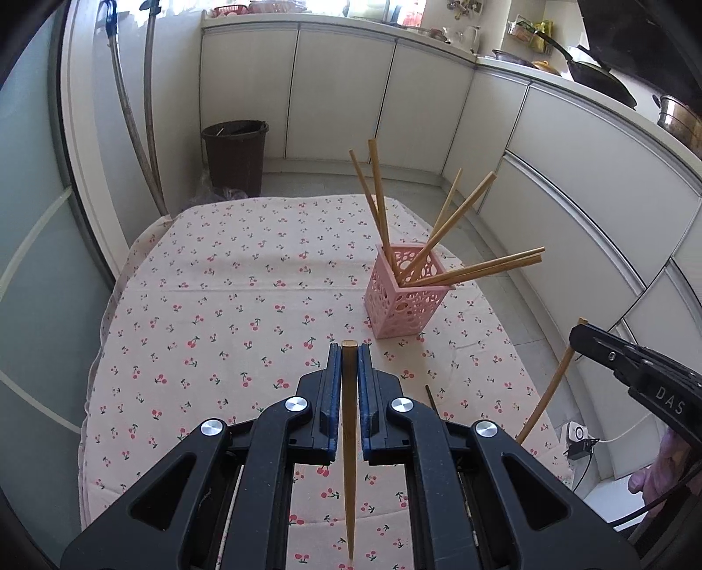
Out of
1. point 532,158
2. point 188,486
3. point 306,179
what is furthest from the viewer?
point 306,179

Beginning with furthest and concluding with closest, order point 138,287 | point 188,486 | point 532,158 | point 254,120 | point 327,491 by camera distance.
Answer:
point 254,120 > point 532,158 > point 138,287 > point 327,491 > point 188,486

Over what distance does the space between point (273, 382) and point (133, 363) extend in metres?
0.192

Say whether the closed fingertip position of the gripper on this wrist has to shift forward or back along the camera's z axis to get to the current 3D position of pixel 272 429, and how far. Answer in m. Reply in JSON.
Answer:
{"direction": "back", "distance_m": 0.064}

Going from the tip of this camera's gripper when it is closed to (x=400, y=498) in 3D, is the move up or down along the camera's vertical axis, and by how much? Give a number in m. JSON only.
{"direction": "down", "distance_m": 0.183}

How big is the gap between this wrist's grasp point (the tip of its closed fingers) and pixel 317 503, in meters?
0.193

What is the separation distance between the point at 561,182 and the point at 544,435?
0.737 m

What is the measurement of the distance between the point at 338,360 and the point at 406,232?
1.454ft

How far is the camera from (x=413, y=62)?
0.836 metres

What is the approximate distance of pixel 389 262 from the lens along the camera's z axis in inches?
12.26

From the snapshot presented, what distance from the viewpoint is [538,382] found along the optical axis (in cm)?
62.0

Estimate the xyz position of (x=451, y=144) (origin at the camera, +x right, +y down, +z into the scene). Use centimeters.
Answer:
(51.3, -72.0, 117.4)

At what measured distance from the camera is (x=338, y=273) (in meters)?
0.416

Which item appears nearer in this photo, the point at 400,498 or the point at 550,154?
the point at 400,498

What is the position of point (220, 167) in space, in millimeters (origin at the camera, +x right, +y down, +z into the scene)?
(-471, -430, 828)

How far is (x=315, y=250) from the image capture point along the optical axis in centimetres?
43.6

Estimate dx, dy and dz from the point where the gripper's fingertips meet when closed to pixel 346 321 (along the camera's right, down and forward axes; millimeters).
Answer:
(-5, 12, 231)

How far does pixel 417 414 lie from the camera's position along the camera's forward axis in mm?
75

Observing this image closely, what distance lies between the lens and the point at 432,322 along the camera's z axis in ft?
1.254

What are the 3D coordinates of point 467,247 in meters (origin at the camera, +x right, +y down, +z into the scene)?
(0.470, -0.159, 1.018)

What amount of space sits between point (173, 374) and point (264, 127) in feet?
3.077

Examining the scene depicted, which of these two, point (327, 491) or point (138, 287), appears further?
point (138, 287)

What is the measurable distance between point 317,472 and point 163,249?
16.87 inches

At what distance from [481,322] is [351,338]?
0.217 metres

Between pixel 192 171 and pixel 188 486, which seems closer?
pixel 188 486

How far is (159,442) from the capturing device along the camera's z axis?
0.659ft

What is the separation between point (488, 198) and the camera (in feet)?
3.187
